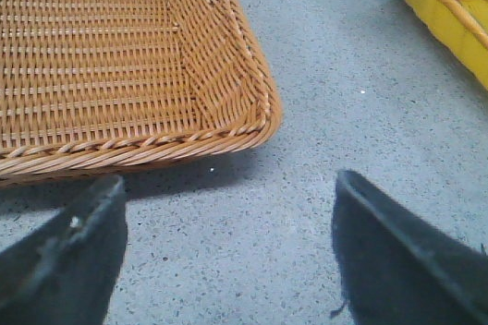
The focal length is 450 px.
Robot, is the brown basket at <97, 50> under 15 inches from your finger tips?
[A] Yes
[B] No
[A] Yes
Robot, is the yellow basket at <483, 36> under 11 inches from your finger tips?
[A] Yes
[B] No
[B] No
